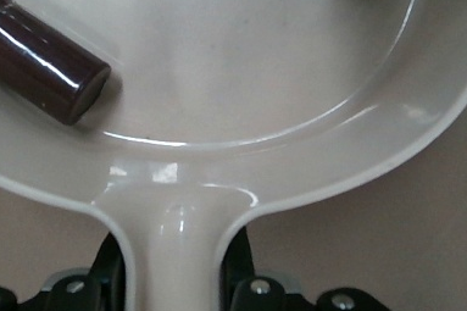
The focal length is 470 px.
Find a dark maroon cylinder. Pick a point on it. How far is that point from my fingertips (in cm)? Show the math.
Where the fingertips would meet: pixel (177, 268), depth ≈ 16.4 cm
Dark maroon cylinder: pixel (6, 42), depth ≈ 18.4 cm
Ahead = object depth − fingertip depth = 18.4 − 16.4 = 2.0 cm
Right of the fingertips ≈ -6.8 cm
Down from the fingertips ≈ -8.1 cm
Distance = √(ahead² + right² + down²) = √(2.0² + (-6.8)² + (-8.1)²) = 10.8 cm
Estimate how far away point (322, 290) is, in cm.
20.8
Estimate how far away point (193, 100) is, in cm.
19.9
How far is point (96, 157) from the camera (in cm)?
18.4
